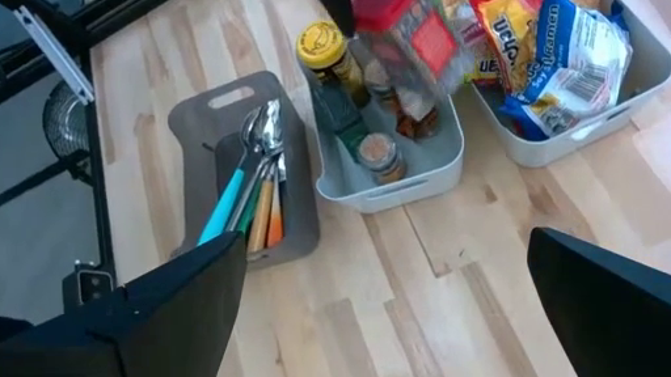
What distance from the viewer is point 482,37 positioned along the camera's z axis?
0.383 metres

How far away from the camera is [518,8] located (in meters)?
0.357

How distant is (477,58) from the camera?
1.268 feet

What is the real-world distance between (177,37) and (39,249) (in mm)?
1647

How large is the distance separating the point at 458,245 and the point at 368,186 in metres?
0.113

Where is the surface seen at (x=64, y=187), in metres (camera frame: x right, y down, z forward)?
(-1.188, -0.004, 1.929)

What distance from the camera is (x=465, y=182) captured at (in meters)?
0.430

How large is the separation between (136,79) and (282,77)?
9.90 inches

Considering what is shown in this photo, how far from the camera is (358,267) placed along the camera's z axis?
444 mm

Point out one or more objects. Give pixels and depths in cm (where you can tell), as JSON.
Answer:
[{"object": "box", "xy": [406, 28], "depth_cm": 28.3}, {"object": "white bin", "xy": [621, 85]}]

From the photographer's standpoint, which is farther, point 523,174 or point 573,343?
point 523,174

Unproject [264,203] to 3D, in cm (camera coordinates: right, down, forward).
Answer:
(-7.8, 1.6, 48.0)

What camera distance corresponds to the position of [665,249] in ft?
1.153

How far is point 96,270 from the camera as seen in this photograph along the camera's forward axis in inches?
20.86

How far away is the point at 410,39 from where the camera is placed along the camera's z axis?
288 mm

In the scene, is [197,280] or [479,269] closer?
[197,280]

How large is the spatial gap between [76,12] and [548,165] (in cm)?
76.1

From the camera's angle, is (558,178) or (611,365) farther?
(558,178)
